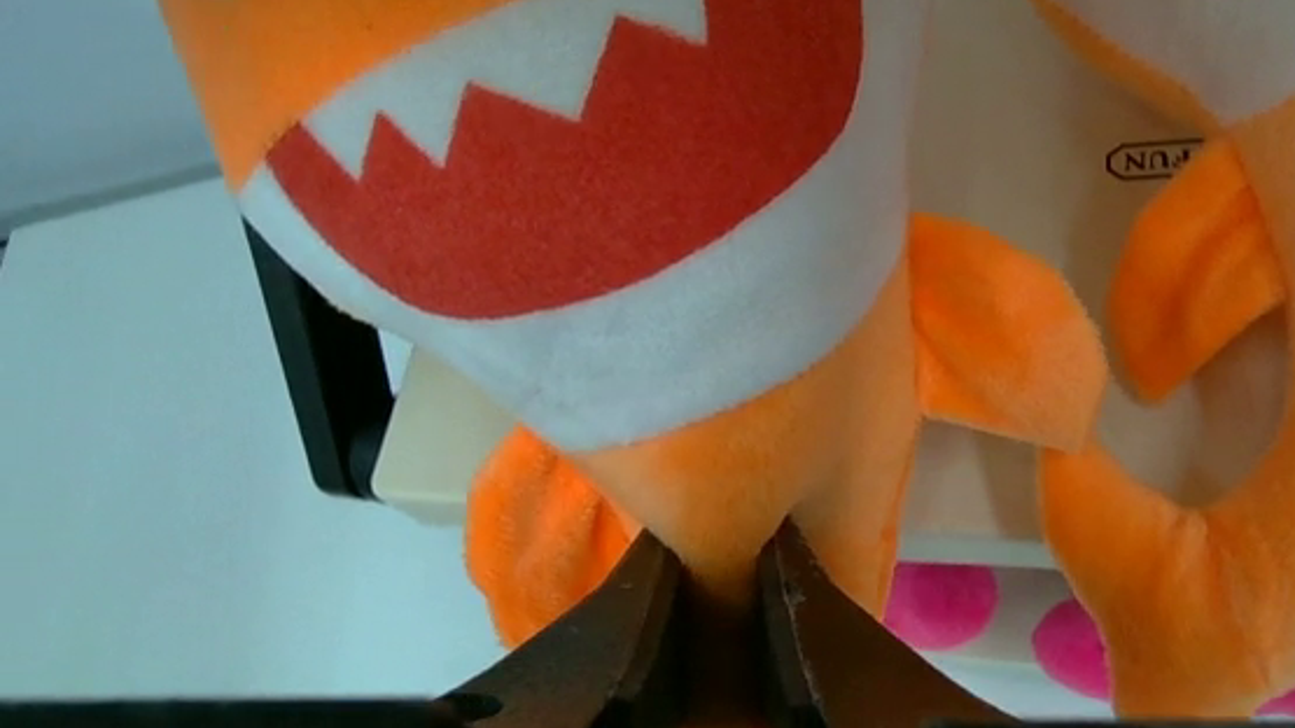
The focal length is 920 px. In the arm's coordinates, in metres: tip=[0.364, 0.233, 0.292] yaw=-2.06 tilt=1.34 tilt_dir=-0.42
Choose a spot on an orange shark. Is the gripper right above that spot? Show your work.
Orange shark: at (563, 101)
Going straight down, the gripper lands at: (723, 530)
Gap right in the image ≈ 0.006 m, after correcting for the viewing angle (in raw pixels, the point is left of the landing spot)
Gap up in the image ≈ 0.021 m
Image right, in the arm's axes = (cos(yaw), sin(yaw)) = (cos(-2.06), sin(-2.06)) = (-0.470, -0.883)
Image up, in the arm's axes = (-sin(yaw), cos(yaw)) = (0.883, -0.470)
Move = gap right × image right + gap up × image up = 0.006 × (-0.470, -0.883) + 0.021 × (0.883, -0.470) = (0.016, -0.015) m
New position = tip + move = (0.364, 0.233) + (0.016, -0.015) = (0.380, 0.218) m
Length of the move = √(0.016² + (-0.015)²) = 0.022 m
Lined up (within 0.02 m)? 0.022 ≥ 0.02, so no
